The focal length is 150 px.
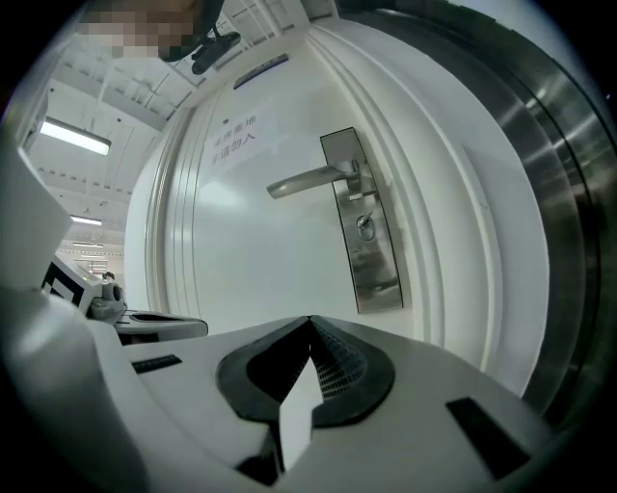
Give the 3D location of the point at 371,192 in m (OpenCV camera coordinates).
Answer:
(0.093, -0.082, 0.203)

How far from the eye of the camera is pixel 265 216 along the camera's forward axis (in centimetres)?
28.4

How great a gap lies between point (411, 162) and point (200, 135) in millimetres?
791

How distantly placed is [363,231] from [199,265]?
1.415ft

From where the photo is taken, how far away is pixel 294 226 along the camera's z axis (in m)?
0.259

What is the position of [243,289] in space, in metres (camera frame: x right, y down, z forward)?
(-0.144, 0.093, 0.289)

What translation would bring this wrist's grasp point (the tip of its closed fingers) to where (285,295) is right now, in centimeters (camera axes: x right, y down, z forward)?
(-3.7, 3.6, 14.7)

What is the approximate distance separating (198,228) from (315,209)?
1.198ft

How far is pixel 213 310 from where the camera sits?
0.322 m

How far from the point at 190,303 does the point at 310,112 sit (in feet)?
2.074

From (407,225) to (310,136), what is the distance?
0.258 m

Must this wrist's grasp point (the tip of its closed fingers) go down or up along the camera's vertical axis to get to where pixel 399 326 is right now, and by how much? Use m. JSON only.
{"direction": "down", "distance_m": 0.070}

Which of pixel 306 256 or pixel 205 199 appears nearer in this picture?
pixel 306 256

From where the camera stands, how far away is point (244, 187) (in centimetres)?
31.4

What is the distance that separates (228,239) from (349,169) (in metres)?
0.298

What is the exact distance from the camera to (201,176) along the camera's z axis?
0.397 metres

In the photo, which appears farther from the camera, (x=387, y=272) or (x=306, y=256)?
(x=306, y=256)

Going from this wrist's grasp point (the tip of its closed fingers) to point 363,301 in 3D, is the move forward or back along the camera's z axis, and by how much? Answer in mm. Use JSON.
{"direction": "forward", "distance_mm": 97}

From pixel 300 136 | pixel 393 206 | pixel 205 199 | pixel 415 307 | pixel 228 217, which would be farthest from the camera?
pixel 205 199

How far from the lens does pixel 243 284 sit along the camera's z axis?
0.291 metres

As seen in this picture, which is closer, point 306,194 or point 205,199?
point 306,194

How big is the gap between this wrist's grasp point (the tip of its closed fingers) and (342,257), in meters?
0.137

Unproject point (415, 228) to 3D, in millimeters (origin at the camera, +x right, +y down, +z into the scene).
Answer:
(135, -23, 163)

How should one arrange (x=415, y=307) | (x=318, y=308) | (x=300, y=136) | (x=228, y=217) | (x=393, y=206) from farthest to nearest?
(x=228, y=217) → (x=300, y=136) → (x=318, y=308) → (x=393, y=206) → (x=415, y=307)

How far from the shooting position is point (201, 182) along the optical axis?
1.277ft

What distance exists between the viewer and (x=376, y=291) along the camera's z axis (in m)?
0.198

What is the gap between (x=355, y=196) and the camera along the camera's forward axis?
21.3 cm
